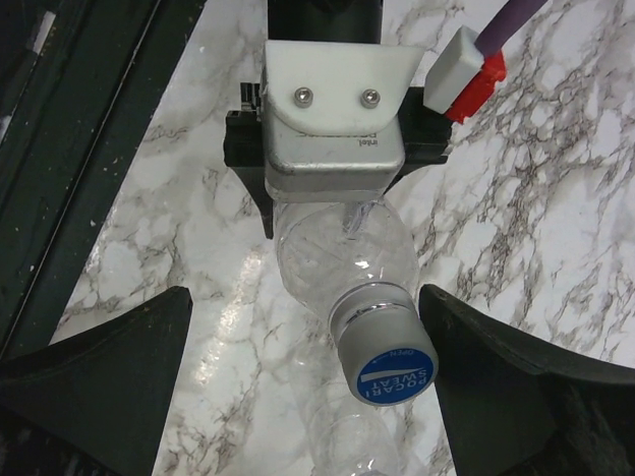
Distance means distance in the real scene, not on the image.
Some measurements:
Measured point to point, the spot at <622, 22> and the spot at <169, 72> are 49.7 centimetres apart.
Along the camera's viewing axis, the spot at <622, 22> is 45.0 centimetres out.
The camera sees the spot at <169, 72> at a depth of 36.4 centimetres.
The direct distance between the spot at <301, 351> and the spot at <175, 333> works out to 31.2 centimetres.
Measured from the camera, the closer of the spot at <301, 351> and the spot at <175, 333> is the spot at <175, 333>.
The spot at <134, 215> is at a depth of 37.4 centimetres.
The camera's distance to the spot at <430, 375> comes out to 12.6 centimetres.
